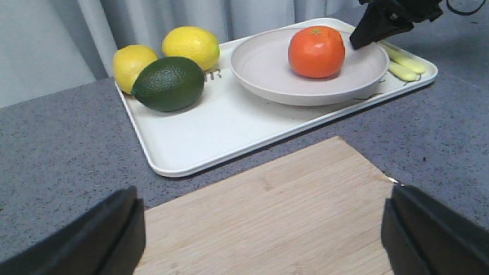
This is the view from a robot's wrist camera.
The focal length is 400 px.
### If the image is cropped to the columns between its left edge and the orange @ 316,47's center, is the lime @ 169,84's center inside the crop?
(1) yes (2) no
(1) yes

### To guide a person at the camera from the orange @ 316,47 to the lime, do I say go left or right?
(1) right (2) left
(2) left

